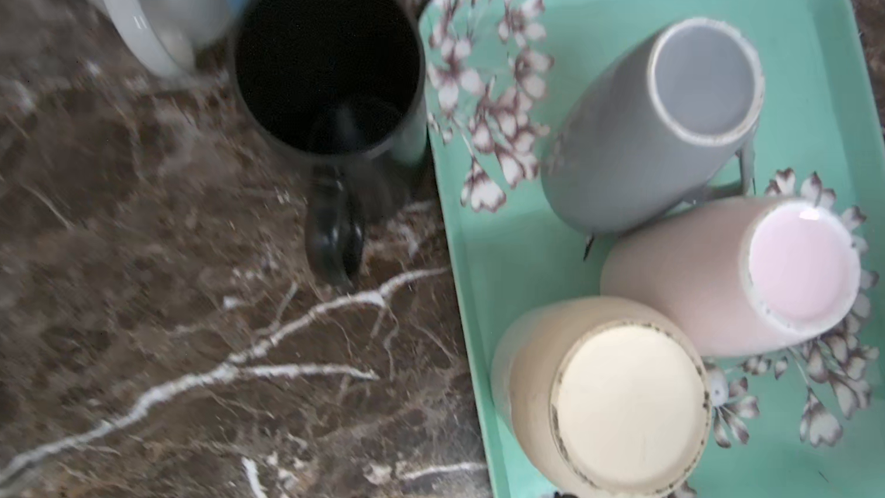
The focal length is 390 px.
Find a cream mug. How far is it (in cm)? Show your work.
Position in the image: (625, 399)
Endpoints: (523, 450), (692, 344)
Apparent span = √((692 − 523)² + (450 − 344)²) = 199 px
Real span ≈ 8.2 cm
Depth = focal length × real span / apparent span = 390 × 8.2 / 199 = 16.1 cm
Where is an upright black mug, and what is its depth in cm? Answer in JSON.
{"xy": [325, 59], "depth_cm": 21.5}
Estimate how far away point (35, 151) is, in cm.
23.8
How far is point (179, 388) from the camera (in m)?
0.236
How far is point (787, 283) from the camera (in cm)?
15.9
